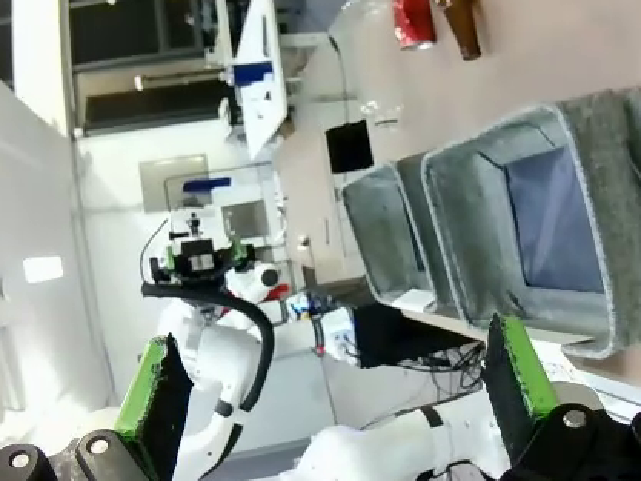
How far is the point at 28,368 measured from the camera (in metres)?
3.10

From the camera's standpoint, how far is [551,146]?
56.3 cm

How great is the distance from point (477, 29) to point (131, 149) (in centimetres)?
501.2

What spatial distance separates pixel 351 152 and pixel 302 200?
44.1 centimetres

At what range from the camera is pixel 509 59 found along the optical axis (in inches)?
24.41

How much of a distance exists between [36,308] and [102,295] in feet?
5.52

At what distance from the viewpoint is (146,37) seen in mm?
5131

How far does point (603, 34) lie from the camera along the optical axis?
18.02 inches

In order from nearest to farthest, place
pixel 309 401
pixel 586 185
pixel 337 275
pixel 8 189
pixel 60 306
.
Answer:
1. pixel 586 185
2. pixel 337 275
3. pixel 8 189
4. pixel 60 306
5. pixel 309 401

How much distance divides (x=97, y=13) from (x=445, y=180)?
5402 mm

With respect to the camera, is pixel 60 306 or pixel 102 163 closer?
pixel 60 306

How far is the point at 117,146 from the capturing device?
5175mm

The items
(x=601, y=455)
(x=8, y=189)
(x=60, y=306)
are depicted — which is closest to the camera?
(x=601, y=455)

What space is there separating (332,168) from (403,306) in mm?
1296

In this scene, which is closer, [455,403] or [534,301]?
[534,301]

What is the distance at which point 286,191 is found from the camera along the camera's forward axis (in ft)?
8.97

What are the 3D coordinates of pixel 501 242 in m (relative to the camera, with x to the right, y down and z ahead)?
(0.228, 0.004, 0.680)

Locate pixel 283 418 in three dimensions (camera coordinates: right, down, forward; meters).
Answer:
(-0.333, 1.632, 4.950)

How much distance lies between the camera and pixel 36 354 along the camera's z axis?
10.835 ft

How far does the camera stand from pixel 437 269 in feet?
2.42

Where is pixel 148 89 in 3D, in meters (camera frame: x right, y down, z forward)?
(-1.701, -1.472, 5.216)

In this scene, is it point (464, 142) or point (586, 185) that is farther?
point (464, 142)

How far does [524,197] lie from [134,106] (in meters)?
5.16
